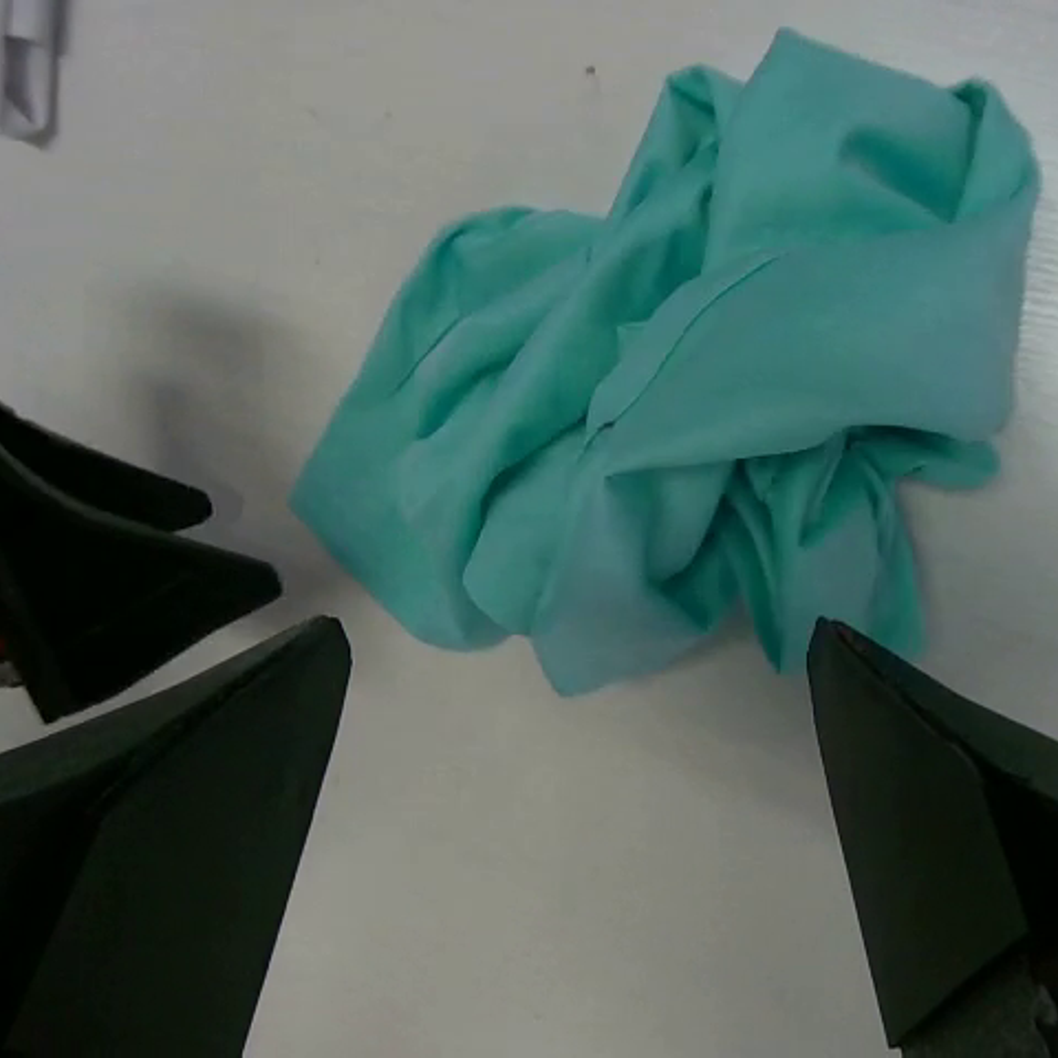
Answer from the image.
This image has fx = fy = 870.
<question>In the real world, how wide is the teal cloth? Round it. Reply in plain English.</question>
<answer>It's about 22 centimeters across.</answer>
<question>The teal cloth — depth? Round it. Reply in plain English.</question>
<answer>Close to 21 centimeters.</answer>
